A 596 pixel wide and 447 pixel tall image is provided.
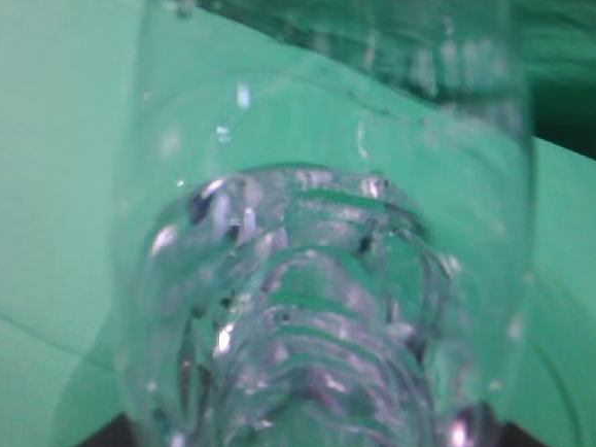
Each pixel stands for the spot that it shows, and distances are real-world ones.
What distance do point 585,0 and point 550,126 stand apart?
0.387 ft

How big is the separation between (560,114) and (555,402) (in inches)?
10.95

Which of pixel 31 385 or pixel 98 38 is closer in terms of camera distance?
pixel 31 385

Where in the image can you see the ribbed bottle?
(319, 293)

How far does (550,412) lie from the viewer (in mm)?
306

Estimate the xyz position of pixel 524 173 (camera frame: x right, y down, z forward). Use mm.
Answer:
(194, -43, 429)

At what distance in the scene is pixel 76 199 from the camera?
35.6cm

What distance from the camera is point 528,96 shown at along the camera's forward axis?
0.465 m

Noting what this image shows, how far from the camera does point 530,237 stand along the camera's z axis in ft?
1.280

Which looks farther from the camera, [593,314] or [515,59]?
[515,59]

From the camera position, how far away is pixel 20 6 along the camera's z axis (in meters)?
0.483

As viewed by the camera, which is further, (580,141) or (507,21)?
(580,141)

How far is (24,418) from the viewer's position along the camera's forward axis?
0.267 metres

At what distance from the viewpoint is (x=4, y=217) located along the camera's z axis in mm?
339

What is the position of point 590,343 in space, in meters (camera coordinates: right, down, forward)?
(0.196, 0.080, 0.338)

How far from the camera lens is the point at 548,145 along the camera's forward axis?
0.466m

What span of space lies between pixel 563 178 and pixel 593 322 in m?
0.143

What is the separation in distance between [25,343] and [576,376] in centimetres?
33.3
